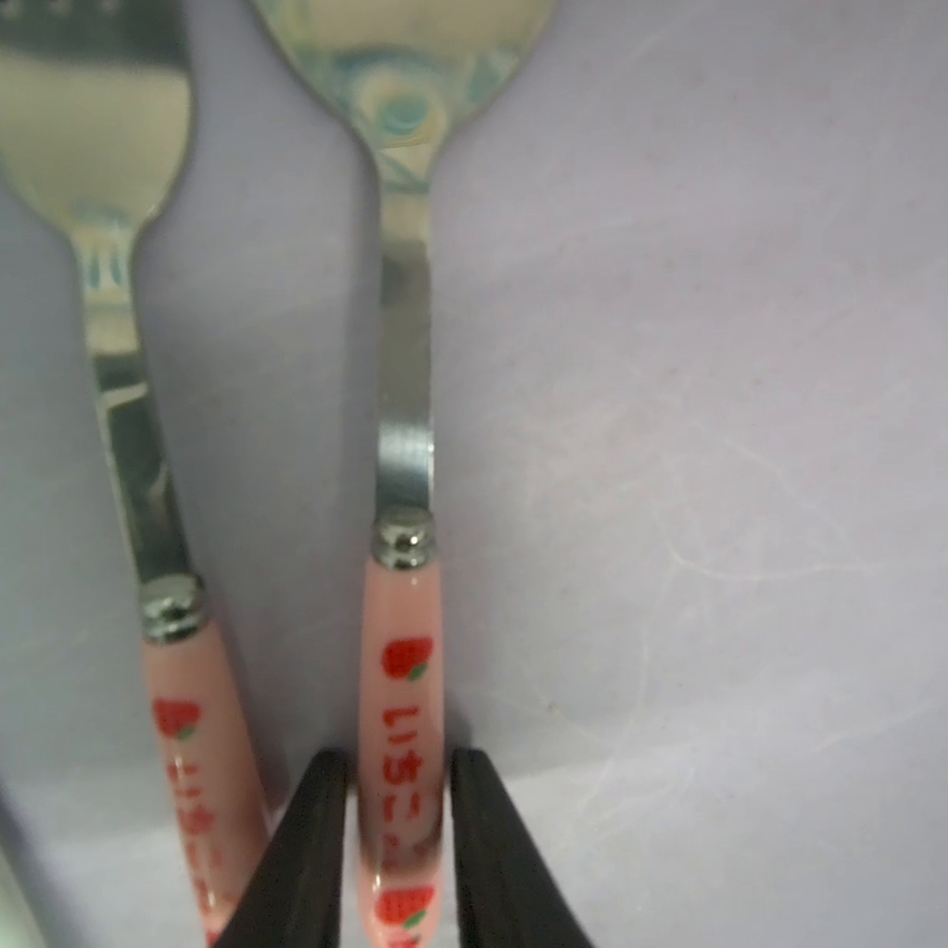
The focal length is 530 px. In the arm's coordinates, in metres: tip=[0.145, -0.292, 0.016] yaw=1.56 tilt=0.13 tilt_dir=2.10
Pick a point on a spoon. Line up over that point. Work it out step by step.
Spoon: pixel (406, 64)
Where the gripper would land: (397, 771)
Offset right in the picture ~ 0.002 m
Offset up in the picture ~ 0.099 m
Picture right, in the arm's axes = (cos(yaw), sin(yaw)) = (cos(1.56), sin(1.56)) = (0.011, 1.000)
Picture up, in the arm's axes = (-sin(yaw), cos(yaw)) = (-1.000, 0.011)
Move = offset right * picture right + offset up * picture up = 0.002 * (0.011, 1.000) + 0.099 * (-1.000, 0.011) = (-0.099, 0.003) m
Goal = tip + move = (0.145, -0.292) + (-0.099, 0.003) = (0.046, -0.289) m
Distance to move = sqrt((-0.099)**2 + 0.003**2) = 0.099 m
Lined up to begin with (within 0.02 m)? 0.099 >= 0.02, so no
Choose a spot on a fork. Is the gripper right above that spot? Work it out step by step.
Fork: pixel (74, 70)
Where the gripper would land: (397, 771)
Offset right in the picture ~ -0.033 m
Offset up in the picture ~ 0.099 m
Picture right, in the arm's axes = (cos(yaw), sin(yaw)) = (cos(1.56), sin(1.56)) = (0.011, 1.000)
Picture up, in the arm's axes = (-sin(yaw), cos(yaw)) = (-1.000, 0.011)
Move = offset right * picture right + offset up * picture up = -0.033 * (0.011, 1.000) + 0.099 * (-1.000, 0.011) = (-0.099, -0.032) m
Goal = tip + move = (0.145, -0.292) + (-0.099, -0.032) = (0.046, -0.324) m
Distance to move = sqrt((-0.099)**2 + (-0.032)**2) = 0.104 m
Lined up (within 0.02 m)? 0.104 >= 0.02, so no
